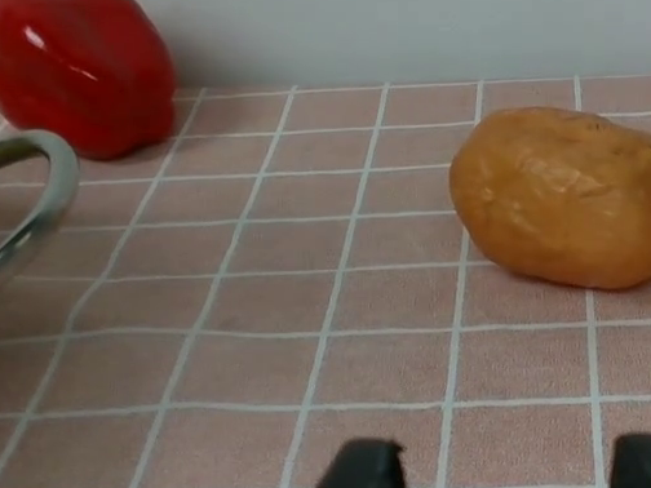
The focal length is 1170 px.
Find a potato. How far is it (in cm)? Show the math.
Position in the image: (574, 194)
Edges: (553, 283), (593, 115)
Size in pixels = √((593 − 553)² + (283 − 115)²) = 173 px
Actual size ≈ 6.0 cm
Depth = focal length × actual size / size in pixels = 1170 × 6.0 / 173 = 40.6 cm
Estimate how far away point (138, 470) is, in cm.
36.1
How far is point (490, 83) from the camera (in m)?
0.57
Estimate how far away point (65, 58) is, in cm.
50.1
